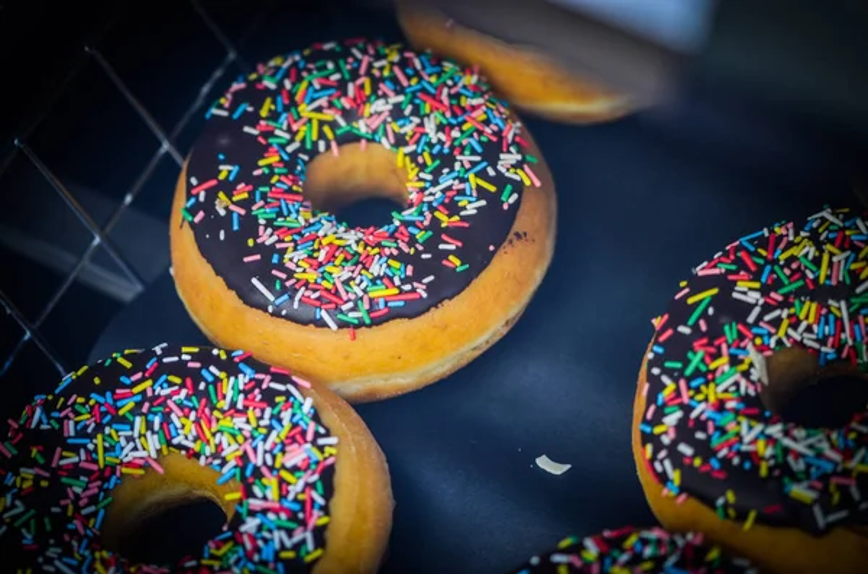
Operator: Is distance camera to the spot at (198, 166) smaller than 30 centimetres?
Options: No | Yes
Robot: No
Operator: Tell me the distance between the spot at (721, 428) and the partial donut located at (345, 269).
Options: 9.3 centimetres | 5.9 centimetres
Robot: 9.3 centimetres
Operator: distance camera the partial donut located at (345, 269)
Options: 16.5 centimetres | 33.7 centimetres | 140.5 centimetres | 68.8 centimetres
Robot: 33.7 centimetres
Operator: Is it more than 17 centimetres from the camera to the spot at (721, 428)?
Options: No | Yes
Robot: Yes
